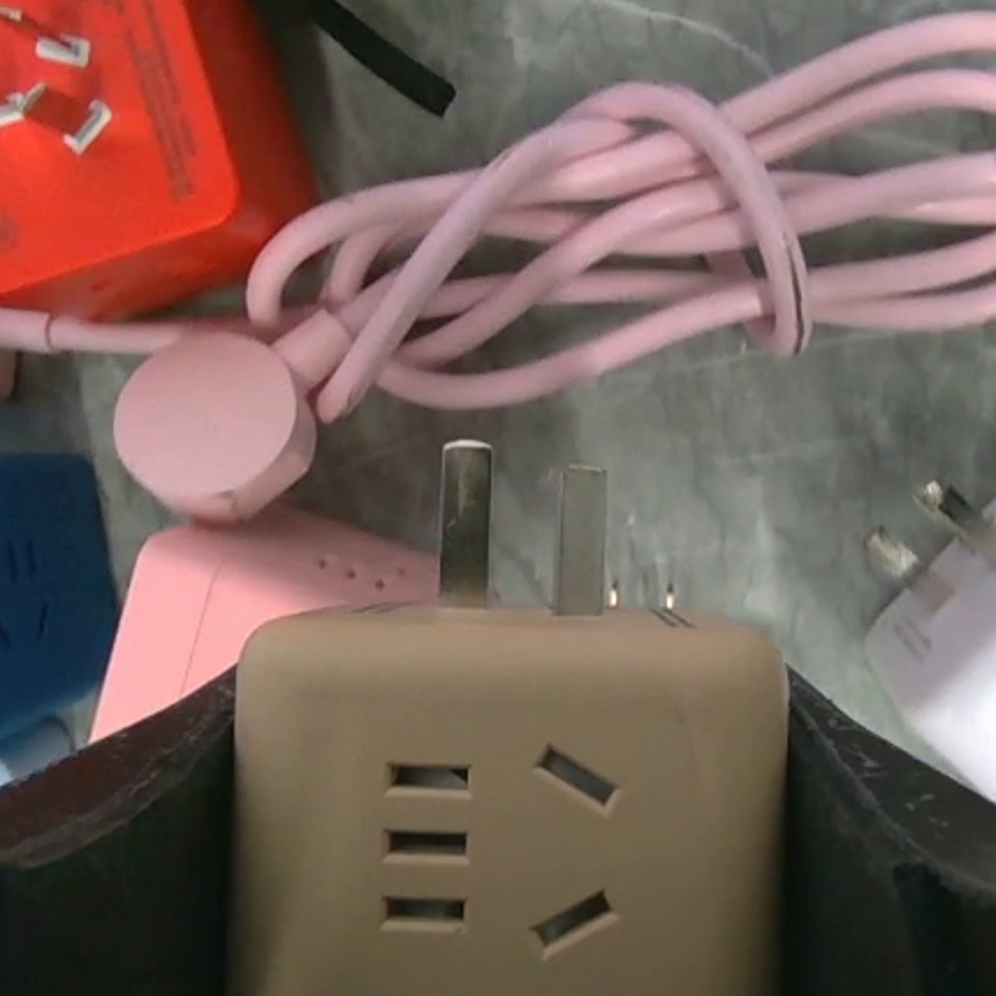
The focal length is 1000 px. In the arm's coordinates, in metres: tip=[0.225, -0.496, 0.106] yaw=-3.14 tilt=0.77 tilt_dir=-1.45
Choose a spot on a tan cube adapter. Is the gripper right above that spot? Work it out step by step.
Tan cube adapter: pixel (515, 760)
Where the gripper would land: (535, 619)
Gap right in the image ≈ 0.006 m
Gap up in the image ≈ -0.001 m
Image right, in the arm's axes = (cos(yaw), sin(yaw)) = (cos(-3.14), sin(-3.14)) = (-1.000, -0.002)
Image up, in the arm's axes = (-sin(yaw), cos(yaw)) = (0.002, -1.000)
Move = gap right × image right + gap up × image up = 0.006 × (-1.000, -0.002) + (-0.001) × (0.002, -1.000) = (-0.006, 0.001) m
Goal = tip + move = (0.225, -0.496) + (-0.006, 0.001) = (0.219, -0.495) m
Length of the move = √((-0.006)² + 0.001²) = 0.006 m
Lined up (within 0.02 m)? 0.006 < 0.02, so yes
